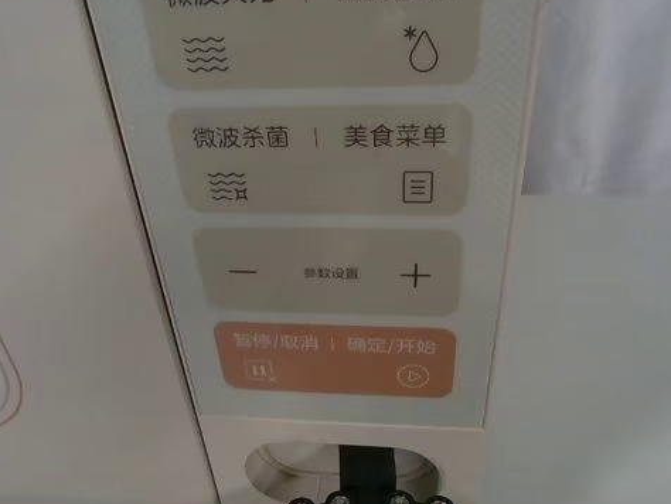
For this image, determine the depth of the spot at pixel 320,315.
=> 13.1cm
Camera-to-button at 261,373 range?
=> 14.3cm
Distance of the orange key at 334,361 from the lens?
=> 13.8cm
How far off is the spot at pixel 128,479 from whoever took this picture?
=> 17.8cm
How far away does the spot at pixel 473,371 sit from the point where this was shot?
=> 13.6cm
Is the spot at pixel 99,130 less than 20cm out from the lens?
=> yes
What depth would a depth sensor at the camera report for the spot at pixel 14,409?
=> 16.6cm
